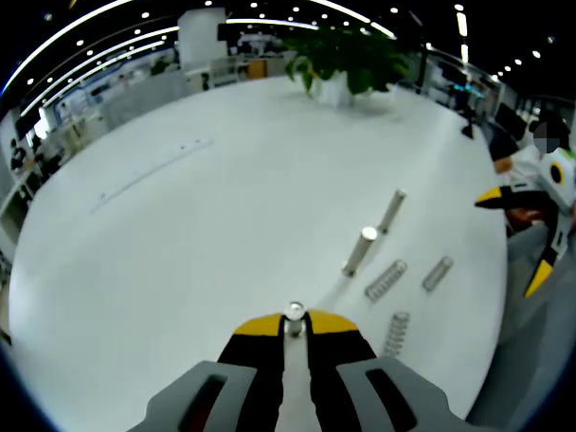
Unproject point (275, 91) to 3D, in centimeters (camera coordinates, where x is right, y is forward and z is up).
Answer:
(-5.1, 68.4, 49.1)

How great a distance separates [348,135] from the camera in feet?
1.303

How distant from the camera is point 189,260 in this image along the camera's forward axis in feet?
0.619

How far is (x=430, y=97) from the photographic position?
329.5 cm

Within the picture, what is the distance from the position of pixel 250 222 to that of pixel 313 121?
13.08 inches

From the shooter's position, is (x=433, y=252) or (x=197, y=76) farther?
(x=197, y=76)

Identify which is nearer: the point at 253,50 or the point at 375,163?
the point at 375,163

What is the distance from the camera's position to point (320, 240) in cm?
21.0

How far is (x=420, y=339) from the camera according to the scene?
129 millimetres

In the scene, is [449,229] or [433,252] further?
[449,229]

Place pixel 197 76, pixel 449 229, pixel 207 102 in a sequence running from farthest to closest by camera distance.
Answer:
pixel 197 76, pixel 207 102, pixel 449 229

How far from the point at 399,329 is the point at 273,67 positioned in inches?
179.88

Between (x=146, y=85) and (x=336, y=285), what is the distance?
1.018 m

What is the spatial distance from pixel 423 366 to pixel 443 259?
12.4 centimetres

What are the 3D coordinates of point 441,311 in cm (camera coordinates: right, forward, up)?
(15.7, 14.5, -9.7)

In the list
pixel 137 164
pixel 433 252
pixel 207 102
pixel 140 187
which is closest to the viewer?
pixel 433 252

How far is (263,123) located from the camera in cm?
42.7

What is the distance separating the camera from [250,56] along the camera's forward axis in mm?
3923

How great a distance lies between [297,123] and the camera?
43.0cm

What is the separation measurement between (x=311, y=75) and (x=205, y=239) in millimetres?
557

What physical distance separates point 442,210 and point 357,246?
0.210 m

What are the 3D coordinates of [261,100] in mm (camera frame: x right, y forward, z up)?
(-88, 577, 376)

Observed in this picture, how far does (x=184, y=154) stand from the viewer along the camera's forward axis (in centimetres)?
33.6
